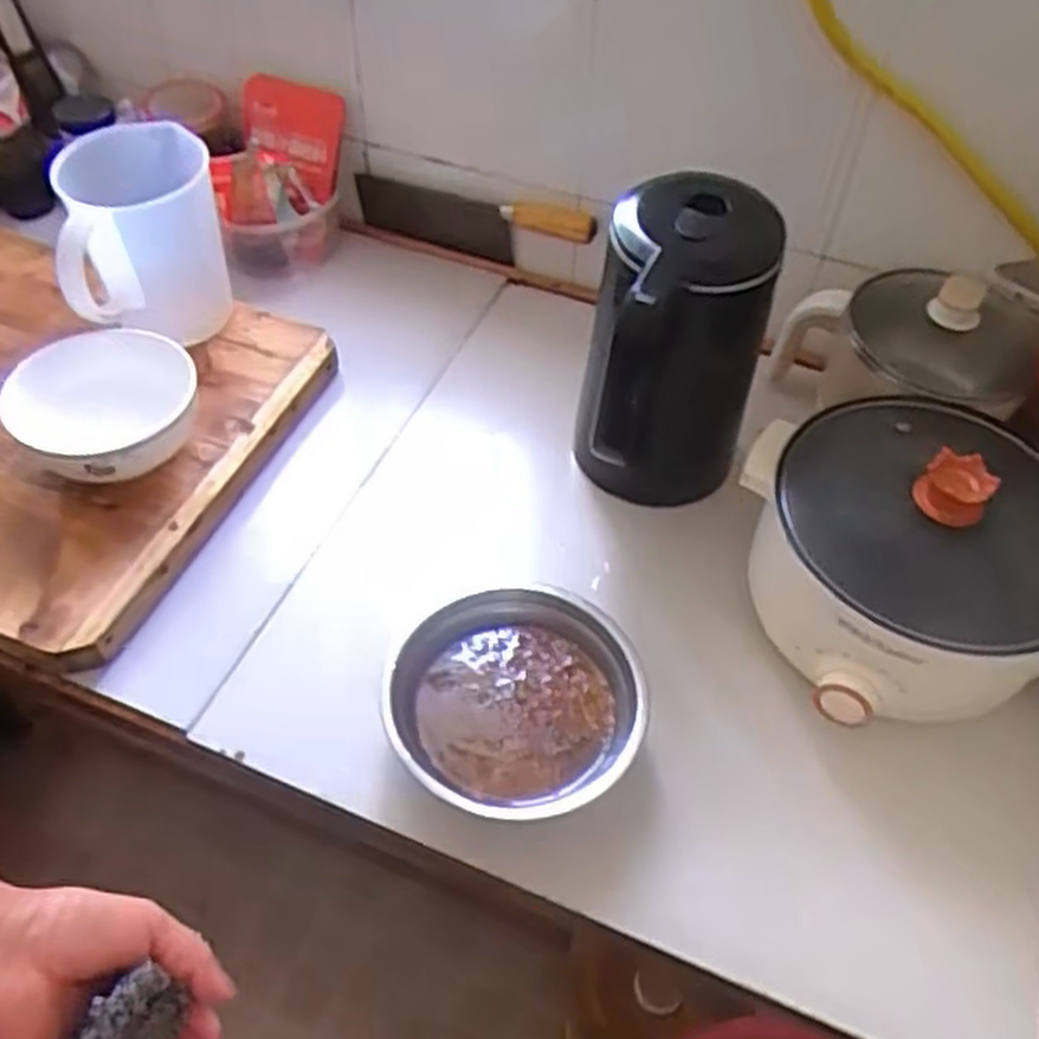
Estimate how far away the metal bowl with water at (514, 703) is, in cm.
68.1
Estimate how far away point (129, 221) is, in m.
0.772
